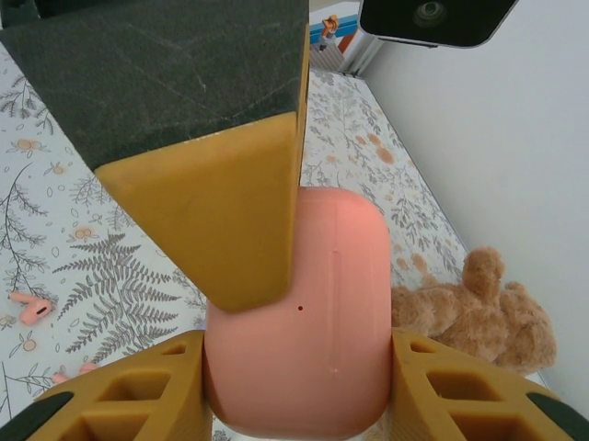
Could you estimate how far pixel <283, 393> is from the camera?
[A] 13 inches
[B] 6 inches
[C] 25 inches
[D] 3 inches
[D] 3 inches

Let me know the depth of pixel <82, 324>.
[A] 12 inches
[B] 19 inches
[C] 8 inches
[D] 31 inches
[A] 12 inches

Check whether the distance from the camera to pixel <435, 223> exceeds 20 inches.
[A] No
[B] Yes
[B] Yes

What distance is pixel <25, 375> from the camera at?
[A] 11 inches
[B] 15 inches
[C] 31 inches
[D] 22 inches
[A] 11 inches

